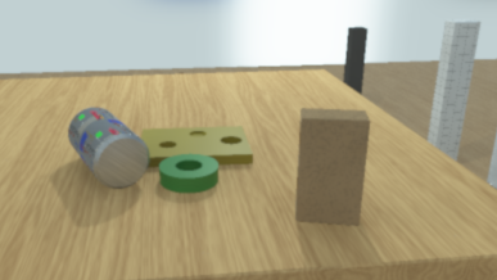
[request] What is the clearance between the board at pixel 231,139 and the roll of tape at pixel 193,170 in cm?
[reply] 0.5
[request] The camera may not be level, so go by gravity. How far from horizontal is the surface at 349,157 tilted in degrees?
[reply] 90
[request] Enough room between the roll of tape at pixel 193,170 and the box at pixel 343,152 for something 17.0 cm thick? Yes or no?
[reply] No.
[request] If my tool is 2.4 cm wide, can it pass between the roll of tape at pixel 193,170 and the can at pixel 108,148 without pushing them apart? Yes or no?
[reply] No.
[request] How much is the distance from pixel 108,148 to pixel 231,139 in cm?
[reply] 20.3
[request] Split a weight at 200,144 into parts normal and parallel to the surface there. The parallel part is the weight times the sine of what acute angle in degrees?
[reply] 1
